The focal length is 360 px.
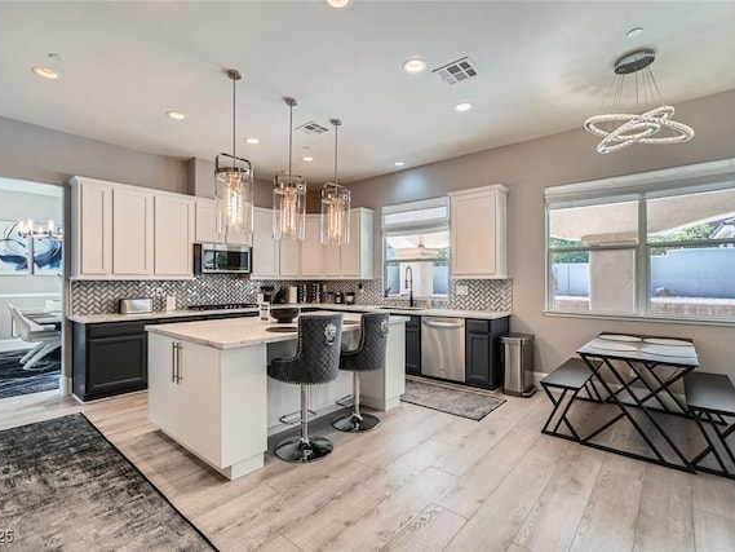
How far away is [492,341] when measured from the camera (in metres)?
4.33

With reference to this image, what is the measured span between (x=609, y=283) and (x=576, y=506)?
9.12 feet

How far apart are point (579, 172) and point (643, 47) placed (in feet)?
5.38

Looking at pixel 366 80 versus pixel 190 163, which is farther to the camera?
pixel 190 163

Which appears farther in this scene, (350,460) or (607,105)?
(607,105)

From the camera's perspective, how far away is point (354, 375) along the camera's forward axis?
3.29 meters

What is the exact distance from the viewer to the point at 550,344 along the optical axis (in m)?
4.46

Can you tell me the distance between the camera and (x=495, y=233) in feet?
15.1

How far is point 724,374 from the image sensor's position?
351 centimetres

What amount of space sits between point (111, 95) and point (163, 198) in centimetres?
155

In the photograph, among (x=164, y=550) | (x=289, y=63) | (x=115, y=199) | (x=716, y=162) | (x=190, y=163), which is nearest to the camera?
(x=164, y=550)

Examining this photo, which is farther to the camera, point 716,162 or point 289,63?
point 716,162

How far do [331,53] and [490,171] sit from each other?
114 inches

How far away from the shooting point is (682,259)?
150 inches

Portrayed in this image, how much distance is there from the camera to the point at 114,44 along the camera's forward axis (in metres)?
2.56

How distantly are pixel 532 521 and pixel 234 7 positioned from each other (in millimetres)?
3485

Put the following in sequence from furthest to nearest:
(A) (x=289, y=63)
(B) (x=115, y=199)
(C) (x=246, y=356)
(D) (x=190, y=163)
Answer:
1. (D) (x=190, y=163)
2. (B) (x=115, y=199)
3. (A) (x=289, y=63)
4. (C) (x=246, y=356)

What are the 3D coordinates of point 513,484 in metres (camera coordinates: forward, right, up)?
(2.38, 0.93, -1.34)

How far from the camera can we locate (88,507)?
79.9 inches

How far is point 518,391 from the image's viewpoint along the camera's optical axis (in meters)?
4.20

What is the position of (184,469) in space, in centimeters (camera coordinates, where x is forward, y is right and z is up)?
(246, -126, -133)

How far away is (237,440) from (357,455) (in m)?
0.89

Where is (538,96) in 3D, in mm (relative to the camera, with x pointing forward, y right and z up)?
(3470, 1586, 1677)
